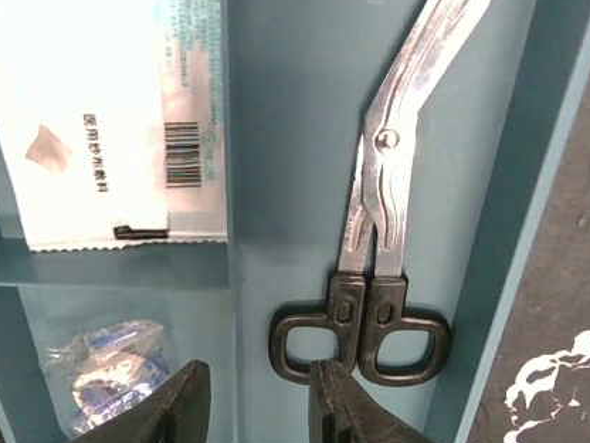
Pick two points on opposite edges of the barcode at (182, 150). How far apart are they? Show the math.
True size: about 1.8 cm
Endpoints: (182, 122), (184, 186)
Size in the image = sqrt((184 - 182)^2 + (186 - 122)^2) = 64 px
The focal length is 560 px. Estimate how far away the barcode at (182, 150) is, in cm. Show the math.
Depth = focal length * true size / size in the image = 560 * 1.8 / 64 = 15.8 cm
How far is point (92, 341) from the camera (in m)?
0.186
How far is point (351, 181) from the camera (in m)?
0.162
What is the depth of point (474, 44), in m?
0.140
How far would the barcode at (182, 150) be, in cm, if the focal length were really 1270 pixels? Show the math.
Depth = focal length * true size / size in the image = 1270 * 1.8 / 64 = 35.7 cm
